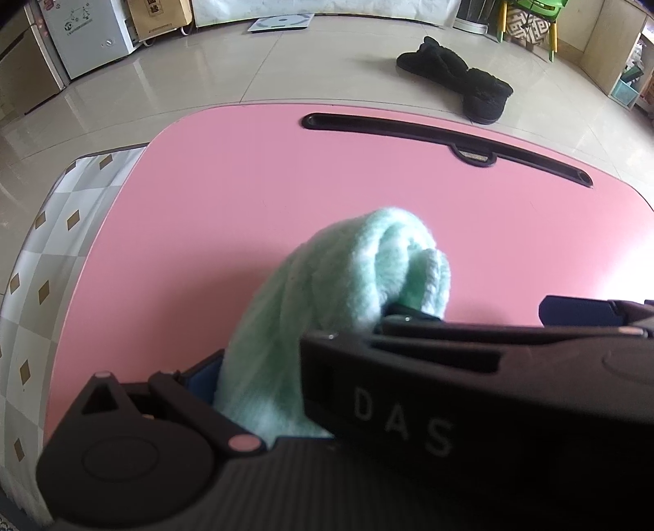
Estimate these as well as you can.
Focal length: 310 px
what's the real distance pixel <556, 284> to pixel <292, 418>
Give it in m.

0.188 m

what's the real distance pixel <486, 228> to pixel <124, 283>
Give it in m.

0.250 m

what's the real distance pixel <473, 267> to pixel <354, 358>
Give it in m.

0.141 m

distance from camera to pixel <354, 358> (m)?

0.064 m

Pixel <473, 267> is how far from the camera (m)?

0.176 m

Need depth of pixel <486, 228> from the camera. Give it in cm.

18.8 cm

